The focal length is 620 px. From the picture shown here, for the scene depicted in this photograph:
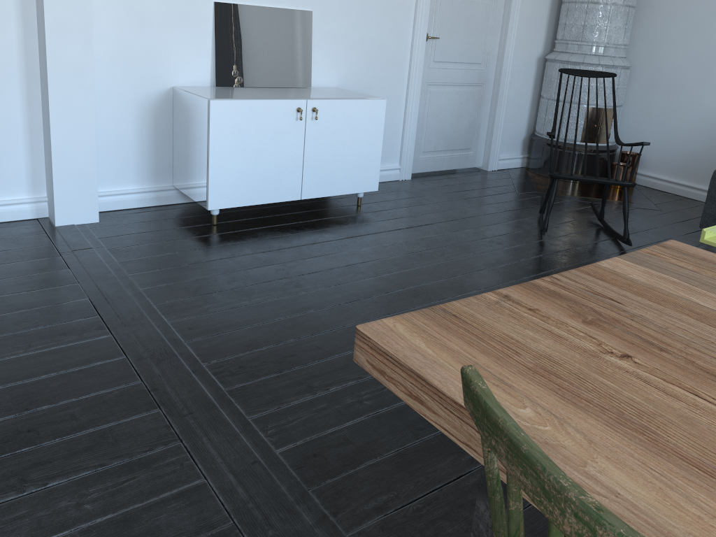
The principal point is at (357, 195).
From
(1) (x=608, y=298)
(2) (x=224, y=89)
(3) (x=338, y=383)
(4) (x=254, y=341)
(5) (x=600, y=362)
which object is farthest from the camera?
(2) (x=224, y=89)

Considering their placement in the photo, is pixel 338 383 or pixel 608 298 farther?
pixel 338 383

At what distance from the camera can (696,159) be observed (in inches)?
202

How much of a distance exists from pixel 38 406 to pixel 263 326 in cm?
84

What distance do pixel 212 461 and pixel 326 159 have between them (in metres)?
2.33

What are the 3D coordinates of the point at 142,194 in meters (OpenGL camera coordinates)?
(-1.31, 0.00, -3.75)

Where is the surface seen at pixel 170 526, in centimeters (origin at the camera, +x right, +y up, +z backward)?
(-45, -79, -146)

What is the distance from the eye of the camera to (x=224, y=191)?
136 inches

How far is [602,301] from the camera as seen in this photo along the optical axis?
118 centimetres

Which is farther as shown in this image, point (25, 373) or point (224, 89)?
point (224, 89)

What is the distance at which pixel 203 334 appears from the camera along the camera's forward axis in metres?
2.34

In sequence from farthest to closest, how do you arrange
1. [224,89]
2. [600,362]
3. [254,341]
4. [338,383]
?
[224,89] > [254,341] > [338,383] > [600,362]

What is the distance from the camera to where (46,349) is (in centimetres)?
216

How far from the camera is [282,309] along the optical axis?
2601 mm

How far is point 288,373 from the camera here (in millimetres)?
2137

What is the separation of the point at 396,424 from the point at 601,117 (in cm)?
413

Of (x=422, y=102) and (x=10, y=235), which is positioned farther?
(x=422, y=102)

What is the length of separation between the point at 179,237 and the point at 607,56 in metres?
3.84

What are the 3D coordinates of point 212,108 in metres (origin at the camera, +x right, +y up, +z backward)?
(-0.77, 0.46, -3.27)

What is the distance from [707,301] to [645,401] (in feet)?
1.57

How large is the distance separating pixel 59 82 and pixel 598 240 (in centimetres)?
323

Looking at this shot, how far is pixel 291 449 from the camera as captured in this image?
1.76m

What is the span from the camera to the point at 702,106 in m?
5.05
